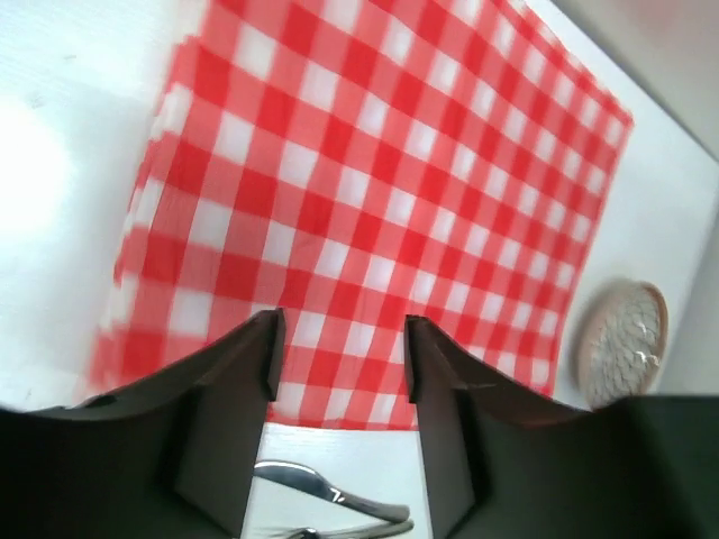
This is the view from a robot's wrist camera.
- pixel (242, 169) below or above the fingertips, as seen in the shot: above
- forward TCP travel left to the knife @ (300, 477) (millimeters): 33
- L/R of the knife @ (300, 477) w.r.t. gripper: left
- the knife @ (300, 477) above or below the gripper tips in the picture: below
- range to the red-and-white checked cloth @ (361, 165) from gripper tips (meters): 0.254
